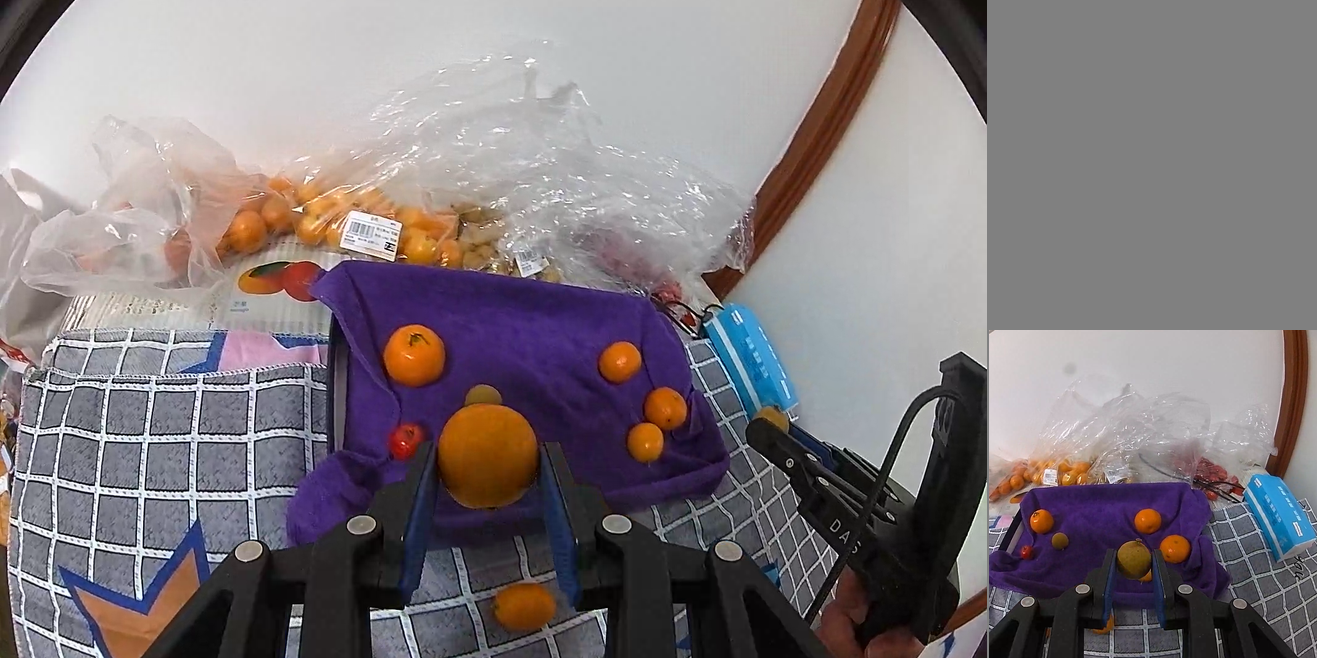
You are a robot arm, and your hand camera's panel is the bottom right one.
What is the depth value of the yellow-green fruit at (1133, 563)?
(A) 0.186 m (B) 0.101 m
B
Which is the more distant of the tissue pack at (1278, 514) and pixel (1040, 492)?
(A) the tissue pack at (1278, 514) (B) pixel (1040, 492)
B
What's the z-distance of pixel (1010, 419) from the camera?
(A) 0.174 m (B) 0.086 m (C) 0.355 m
C
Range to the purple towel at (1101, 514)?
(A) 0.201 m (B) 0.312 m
B
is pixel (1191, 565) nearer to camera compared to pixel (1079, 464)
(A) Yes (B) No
A
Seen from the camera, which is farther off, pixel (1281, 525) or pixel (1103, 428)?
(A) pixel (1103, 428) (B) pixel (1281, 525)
A
